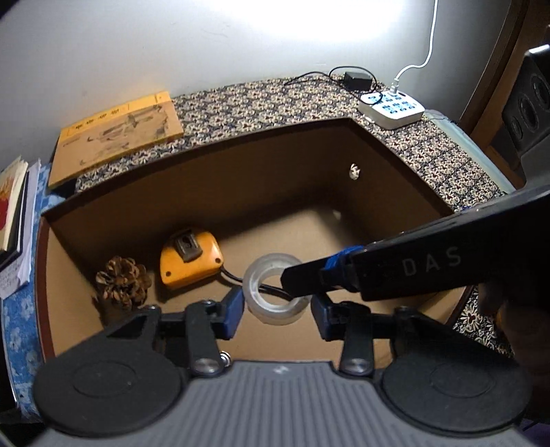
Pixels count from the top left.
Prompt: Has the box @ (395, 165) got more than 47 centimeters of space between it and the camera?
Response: nope

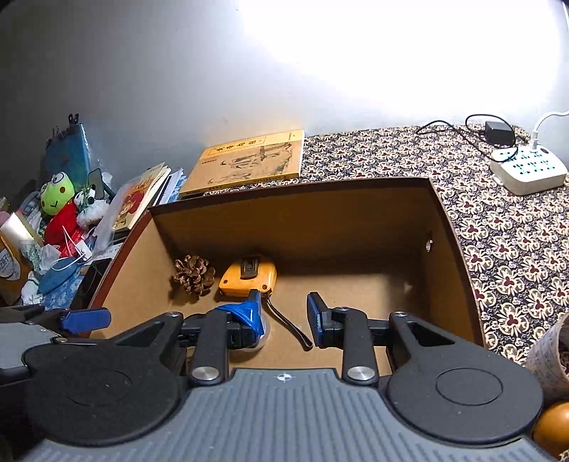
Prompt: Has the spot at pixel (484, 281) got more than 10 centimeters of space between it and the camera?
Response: yep

